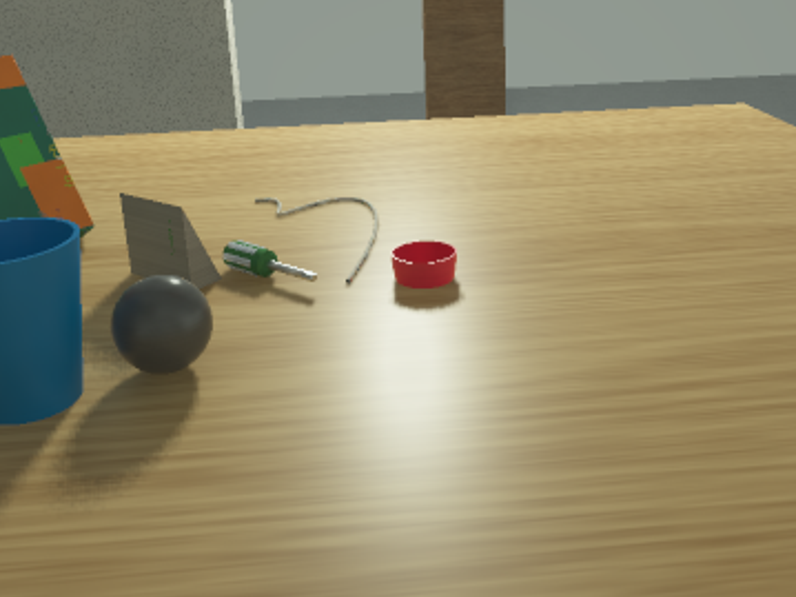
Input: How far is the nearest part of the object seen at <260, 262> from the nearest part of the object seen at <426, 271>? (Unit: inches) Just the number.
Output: 2.1
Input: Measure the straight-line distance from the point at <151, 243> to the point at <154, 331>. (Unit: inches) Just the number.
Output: 6.8
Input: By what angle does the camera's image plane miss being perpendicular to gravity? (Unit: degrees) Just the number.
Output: 67
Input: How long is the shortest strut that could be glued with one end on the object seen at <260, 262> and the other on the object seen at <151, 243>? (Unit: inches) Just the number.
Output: 0.6
